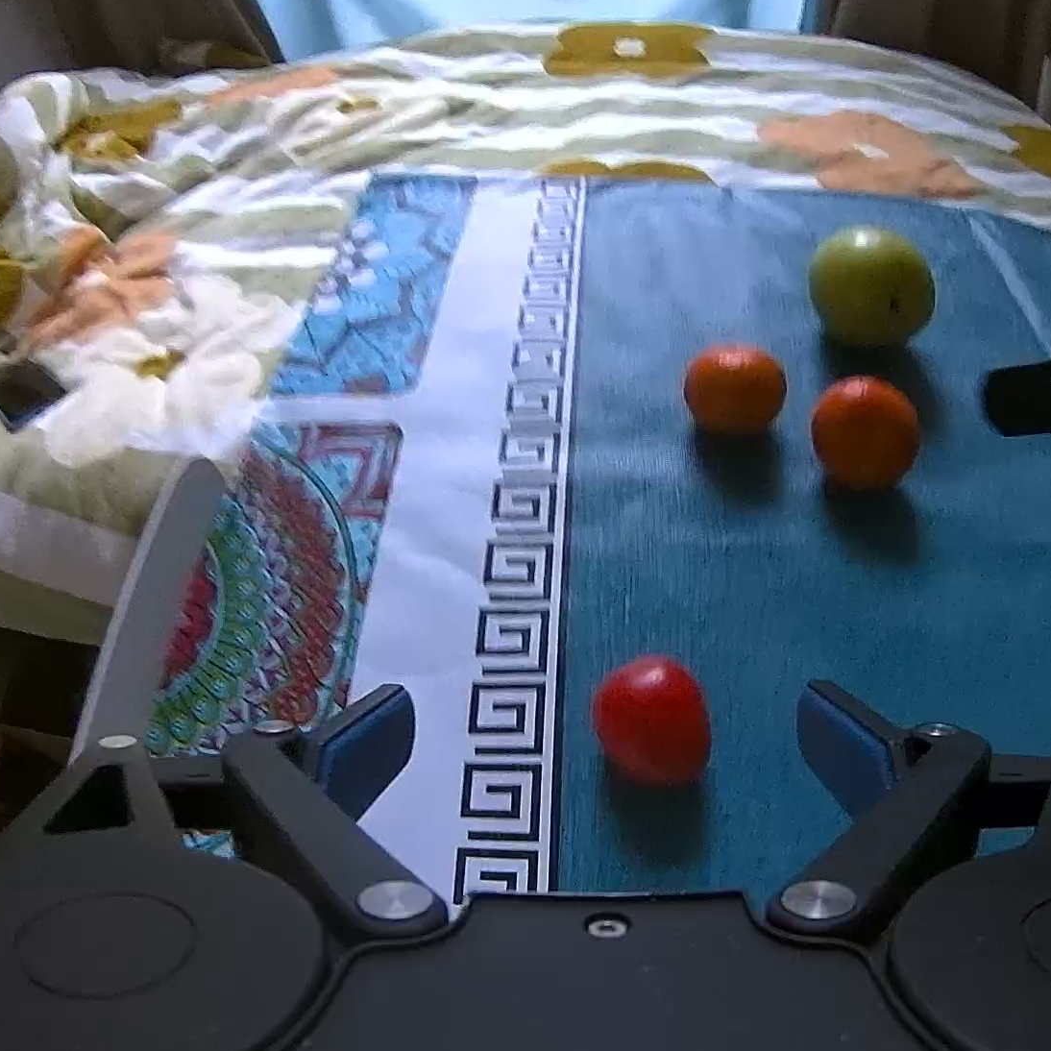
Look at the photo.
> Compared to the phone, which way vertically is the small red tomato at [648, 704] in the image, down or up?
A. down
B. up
A
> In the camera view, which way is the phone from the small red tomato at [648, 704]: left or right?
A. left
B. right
A
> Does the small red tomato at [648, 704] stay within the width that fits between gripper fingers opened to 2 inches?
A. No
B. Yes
B
